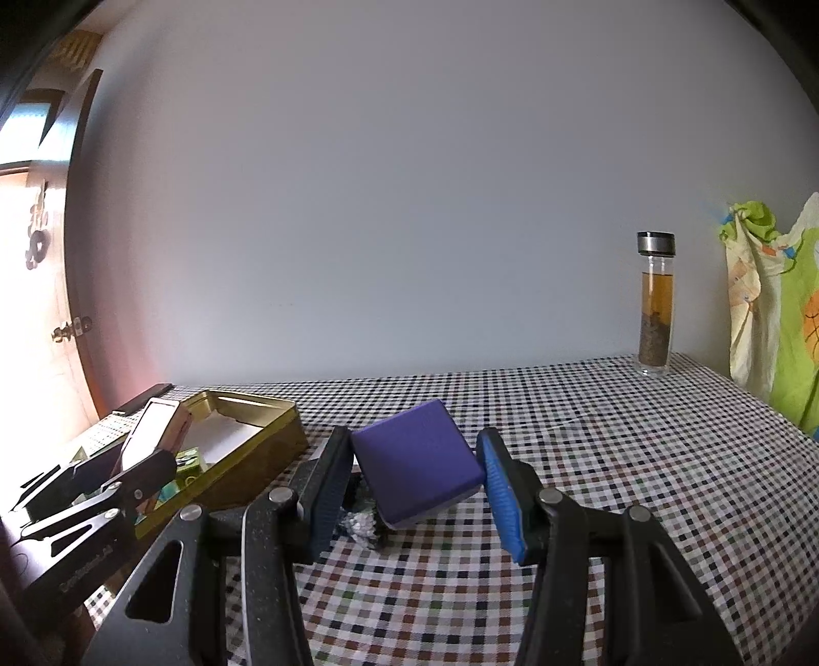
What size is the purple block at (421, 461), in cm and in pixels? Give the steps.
True size ≈ 3.6 cm
Edge pixels: (368, 484), (466, 442)
Apparent size = √((466 - 368)² + (484 - 442)²) = 107 px
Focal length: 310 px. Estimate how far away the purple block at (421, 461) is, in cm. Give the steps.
Depth = focal length · true size / apparent size = 310 · 3.6 / 107 = 10.4 cm
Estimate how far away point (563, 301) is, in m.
0.450
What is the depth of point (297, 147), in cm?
42.3
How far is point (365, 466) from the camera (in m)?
0.102
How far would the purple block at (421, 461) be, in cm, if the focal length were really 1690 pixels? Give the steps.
Depth = focal length · true size / apparent size = 1690 · 3.6 / 107 = 56.9 cm
